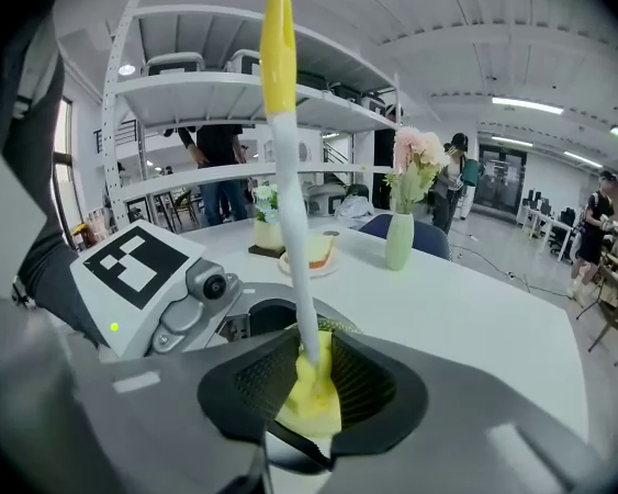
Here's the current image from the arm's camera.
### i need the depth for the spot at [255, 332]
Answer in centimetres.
Its depth is about 12.9 centimetres.

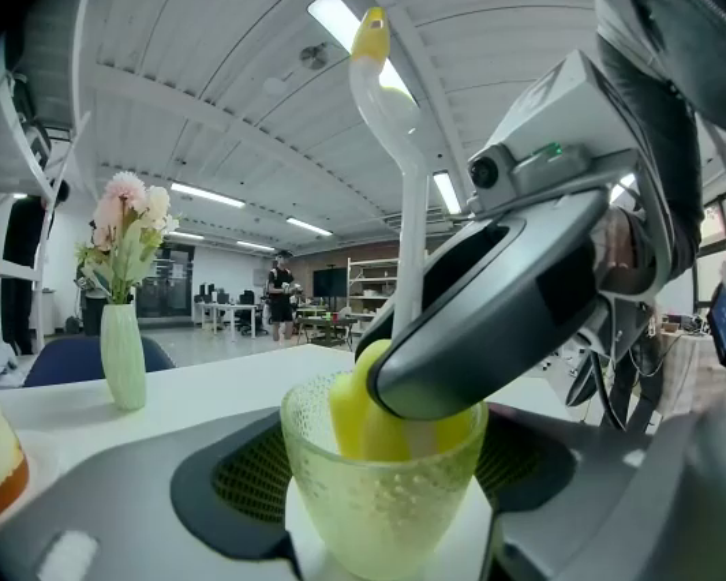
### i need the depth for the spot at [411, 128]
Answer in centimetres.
Its depth is about 196.8 centimetres.

